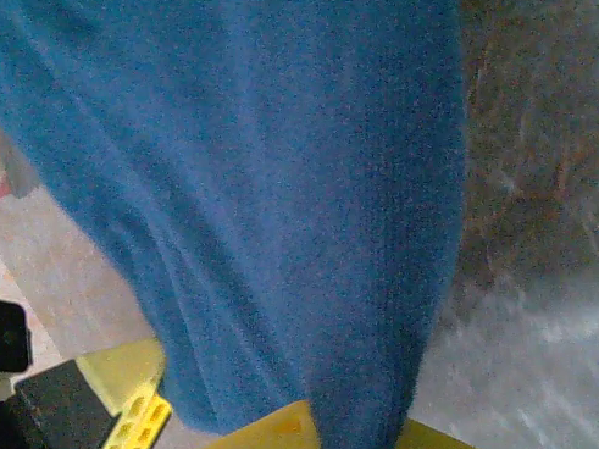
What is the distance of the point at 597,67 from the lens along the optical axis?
0.075m

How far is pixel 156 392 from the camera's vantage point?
24.1 centimetres

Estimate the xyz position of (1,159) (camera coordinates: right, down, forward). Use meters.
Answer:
(-0.229, -0.050, 0.389)

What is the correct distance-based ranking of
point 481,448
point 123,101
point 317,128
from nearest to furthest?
point 317,128, point 481,448, point 123,101

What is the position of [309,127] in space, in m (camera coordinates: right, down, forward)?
(0.002, -0.021, 0.107)

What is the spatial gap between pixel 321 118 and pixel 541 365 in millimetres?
76

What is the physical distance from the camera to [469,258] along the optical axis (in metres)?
0.109

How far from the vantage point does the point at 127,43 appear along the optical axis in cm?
15.8

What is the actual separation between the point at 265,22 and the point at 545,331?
0.094 metres

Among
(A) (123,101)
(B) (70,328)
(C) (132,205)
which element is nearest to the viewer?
(A) (123,101)

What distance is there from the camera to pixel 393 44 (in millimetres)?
90

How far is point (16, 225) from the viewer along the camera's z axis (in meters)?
0.457

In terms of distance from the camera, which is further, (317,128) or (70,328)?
(70,328)

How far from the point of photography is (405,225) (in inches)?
3.67

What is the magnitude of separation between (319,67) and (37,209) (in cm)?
34.0

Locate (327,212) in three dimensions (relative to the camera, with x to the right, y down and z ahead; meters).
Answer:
(0.006, -0.002, 0.105)

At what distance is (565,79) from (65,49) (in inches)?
6.67

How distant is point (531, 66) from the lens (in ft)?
0.272

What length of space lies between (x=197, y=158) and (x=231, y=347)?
0.074 meters

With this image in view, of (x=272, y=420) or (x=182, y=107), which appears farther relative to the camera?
(x=182, y=107)

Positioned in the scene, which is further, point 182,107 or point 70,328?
point 70,328

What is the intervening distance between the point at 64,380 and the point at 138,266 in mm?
62

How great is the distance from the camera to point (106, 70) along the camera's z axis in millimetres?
170
